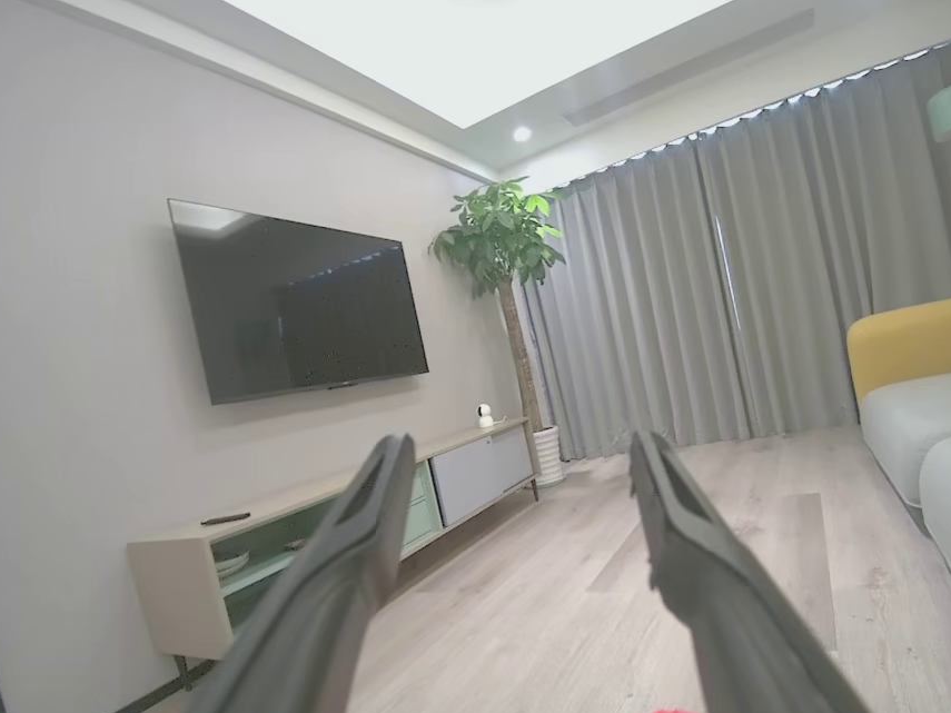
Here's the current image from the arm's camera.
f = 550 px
**Question:** For a vector drawn from the potted tree @ column 498, row 237 to the wall-mounted television @ column 296, row 303 in image coordinates, does its horizontal component point left or right?
**Answer:** left

**Question:** Suppose the wall-mounted television @ column 296, row 303 were placed in the potted tree @ column 498, row 237's spot. Would it appear larger in the camera image than it does now?
**Answer:** no

**Question:** Counting the potted tree @ column 498, row 237 and the wall-mounted television @ column 296, row 303, how many lie further left in the image than the wall-mounted television @ column 296, row 303: none or one?
**Answer:** none

